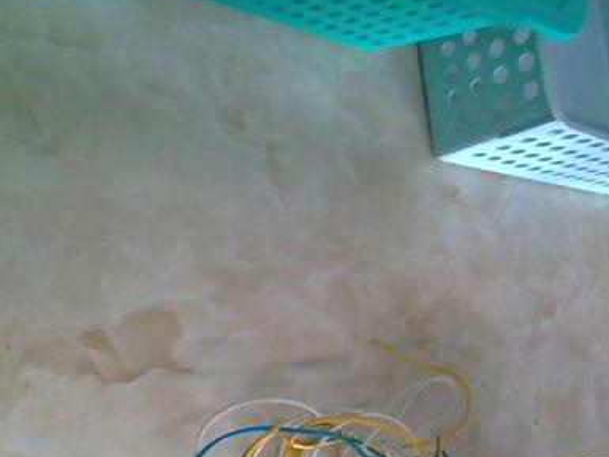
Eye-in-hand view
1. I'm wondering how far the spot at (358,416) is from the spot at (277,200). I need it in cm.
Just about 11 cm.
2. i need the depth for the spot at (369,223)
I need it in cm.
Somewhere near 32 cm.
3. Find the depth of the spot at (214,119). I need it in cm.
28 cm from the camera.
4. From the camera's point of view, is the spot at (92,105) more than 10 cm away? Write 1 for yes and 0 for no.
1
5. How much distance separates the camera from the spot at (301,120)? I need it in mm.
About 309 mm.
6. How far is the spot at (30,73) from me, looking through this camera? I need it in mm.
That's 230 mm.
